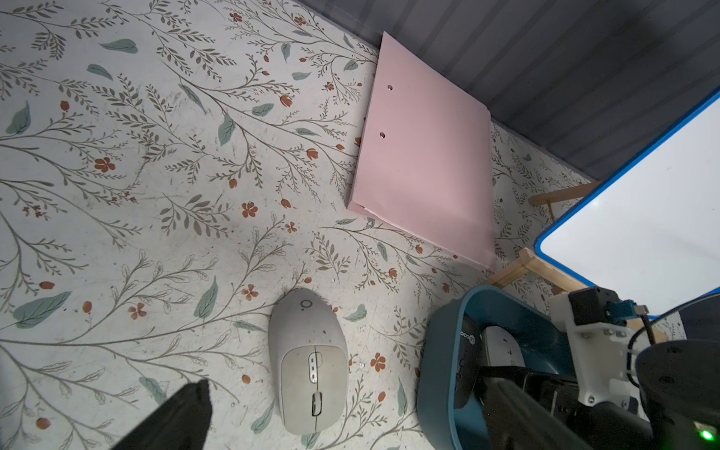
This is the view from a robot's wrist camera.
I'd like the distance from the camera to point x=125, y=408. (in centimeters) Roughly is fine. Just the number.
20
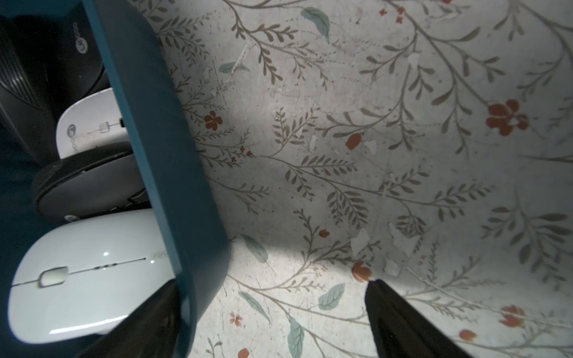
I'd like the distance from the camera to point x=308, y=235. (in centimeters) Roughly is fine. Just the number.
14
